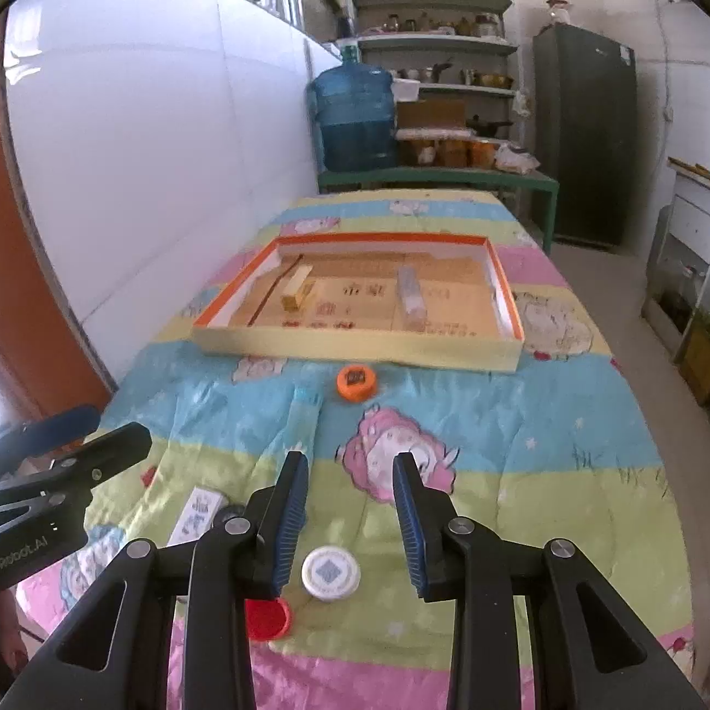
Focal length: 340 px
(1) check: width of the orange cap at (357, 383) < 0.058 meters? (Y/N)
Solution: Y
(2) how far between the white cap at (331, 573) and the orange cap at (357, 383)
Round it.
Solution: approximately 0.14 meters
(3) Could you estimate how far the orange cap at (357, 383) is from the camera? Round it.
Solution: approximately 0.26 meters
